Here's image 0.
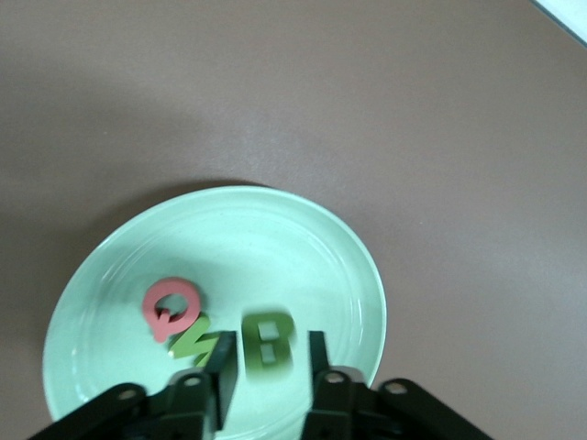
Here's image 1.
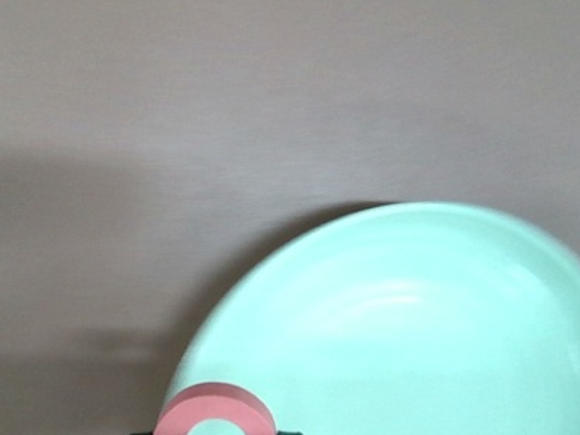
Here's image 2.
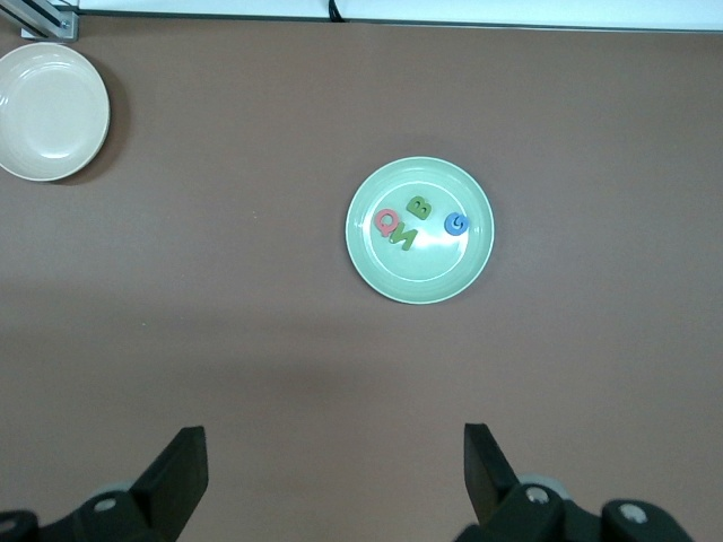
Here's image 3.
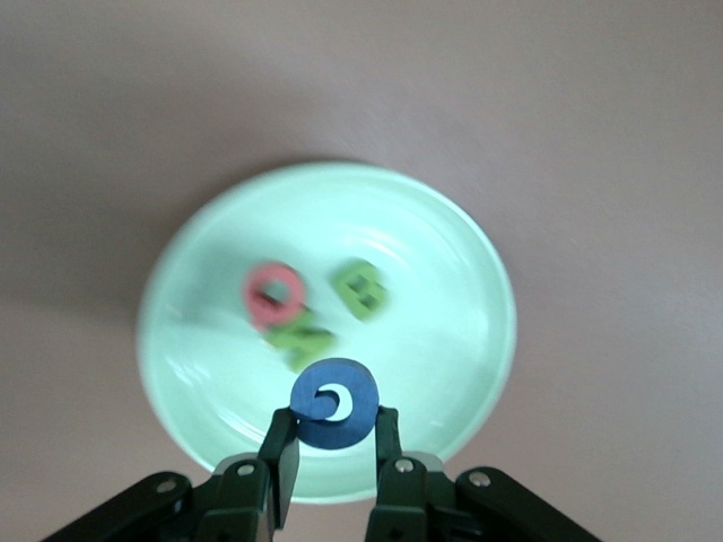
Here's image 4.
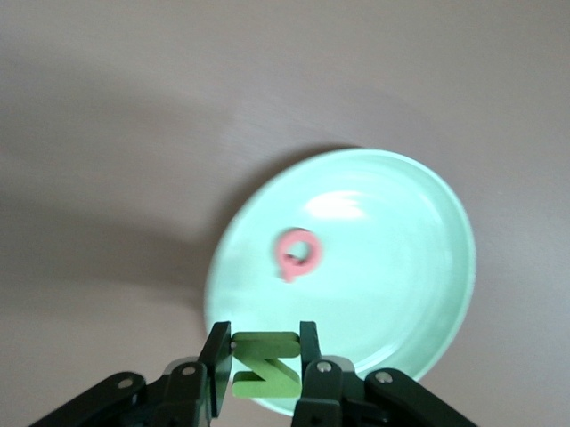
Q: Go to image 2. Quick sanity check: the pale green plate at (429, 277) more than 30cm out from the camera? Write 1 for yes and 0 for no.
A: 1
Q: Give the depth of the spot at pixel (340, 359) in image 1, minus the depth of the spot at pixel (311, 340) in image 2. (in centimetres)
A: -39.0cm.
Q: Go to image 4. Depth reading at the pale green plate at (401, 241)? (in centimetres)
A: About 25.6cm.
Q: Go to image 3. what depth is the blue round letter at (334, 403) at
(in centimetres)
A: About 14.8cm.
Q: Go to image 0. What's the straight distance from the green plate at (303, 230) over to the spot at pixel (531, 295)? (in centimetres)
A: About 23.8cm.
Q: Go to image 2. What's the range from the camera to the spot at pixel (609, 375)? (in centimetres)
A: About 59.0cm.
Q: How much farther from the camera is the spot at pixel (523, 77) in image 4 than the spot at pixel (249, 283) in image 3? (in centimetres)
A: 3.7cm.
